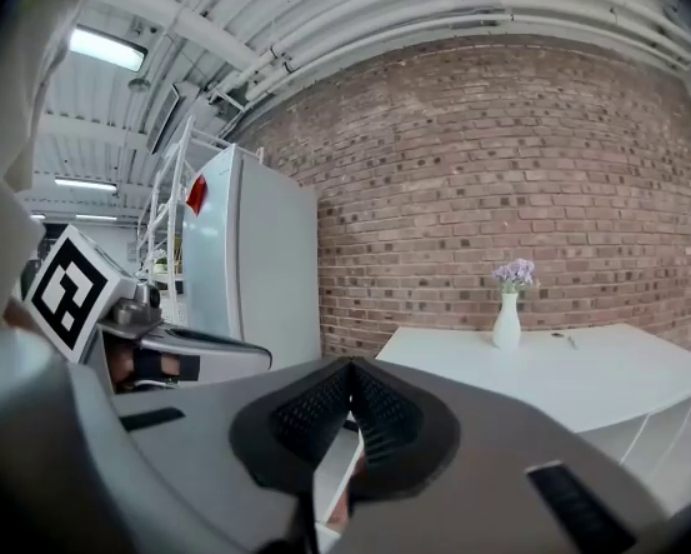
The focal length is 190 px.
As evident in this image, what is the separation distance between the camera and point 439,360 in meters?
0.558

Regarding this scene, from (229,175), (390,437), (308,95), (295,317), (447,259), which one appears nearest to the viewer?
(390,437)

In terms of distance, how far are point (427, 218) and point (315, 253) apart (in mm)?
625

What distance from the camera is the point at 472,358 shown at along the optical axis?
1.751 feet

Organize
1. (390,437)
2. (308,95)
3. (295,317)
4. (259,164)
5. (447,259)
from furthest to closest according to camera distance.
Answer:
(308,95) > (295,317) > (447,259) > (259,164) > (390,437)

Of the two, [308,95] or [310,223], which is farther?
[308,95]

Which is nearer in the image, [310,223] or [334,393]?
[334,393]

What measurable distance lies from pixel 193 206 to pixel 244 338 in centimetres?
61.1

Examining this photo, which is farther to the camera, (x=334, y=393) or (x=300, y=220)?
(x=300, y=220)

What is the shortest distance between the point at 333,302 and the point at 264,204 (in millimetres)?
651

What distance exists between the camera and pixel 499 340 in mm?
555

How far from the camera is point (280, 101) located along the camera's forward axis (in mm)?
1280

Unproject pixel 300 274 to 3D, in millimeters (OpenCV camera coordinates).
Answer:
(-228, -12, 946)

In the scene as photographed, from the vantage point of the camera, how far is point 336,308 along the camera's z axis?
1103 millimetres

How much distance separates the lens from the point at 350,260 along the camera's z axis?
3.411 ft

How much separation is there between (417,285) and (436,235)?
254mm

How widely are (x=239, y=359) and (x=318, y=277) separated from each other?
0.957 meters

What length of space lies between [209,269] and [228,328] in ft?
0.786

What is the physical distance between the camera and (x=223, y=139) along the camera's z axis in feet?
5.325

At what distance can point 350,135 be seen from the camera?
38.60 inches

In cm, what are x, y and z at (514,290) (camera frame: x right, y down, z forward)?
(57.8, 5.5, 51.5)

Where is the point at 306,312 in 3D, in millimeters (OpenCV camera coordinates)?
(-206, 186, 989)

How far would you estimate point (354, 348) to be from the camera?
106.5cm
